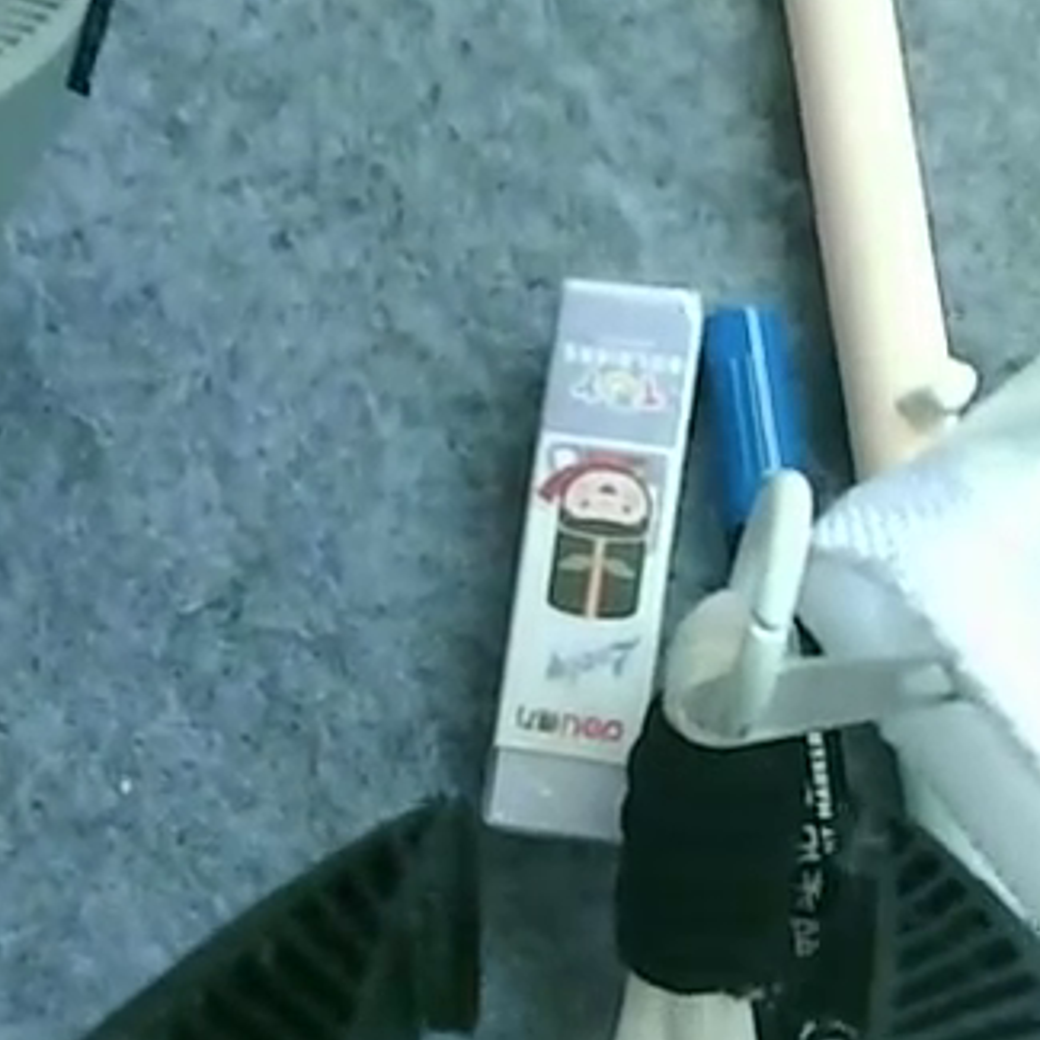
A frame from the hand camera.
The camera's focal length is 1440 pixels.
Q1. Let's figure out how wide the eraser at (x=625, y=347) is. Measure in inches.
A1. 0.6 in.

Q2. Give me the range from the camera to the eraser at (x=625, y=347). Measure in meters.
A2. 0.156 m.

